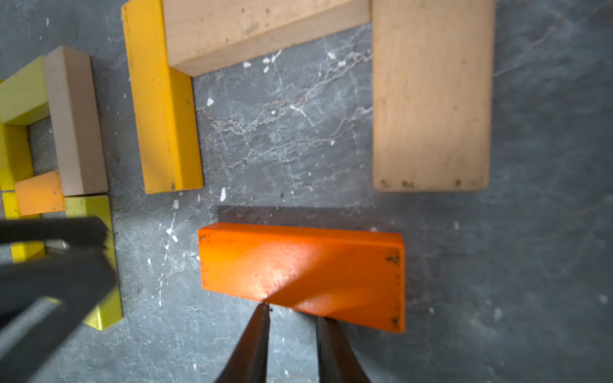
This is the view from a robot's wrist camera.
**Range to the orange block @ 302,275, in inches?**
The depth of the orange block @ 302,275 is 3.2 inches.

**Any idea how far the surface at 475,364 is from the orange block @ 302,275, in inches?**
The 3D distance between the surface at 475,364 and the orange block @ 302,275 comes to 2.7 inches.

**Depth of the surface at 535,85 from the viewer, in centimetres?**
The surface at 535,85 lies at roughly 6.3 centimetres from the camera.

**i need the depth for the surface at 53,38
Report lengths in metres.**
The camera is separated from the surface at 53,38 by 0.168 metres.

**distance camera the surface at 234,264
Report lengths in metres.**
The surface at 234,264 sits 0.094 metres from the camera.

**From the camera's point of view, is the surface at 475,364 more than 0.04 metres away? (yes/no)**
Yes

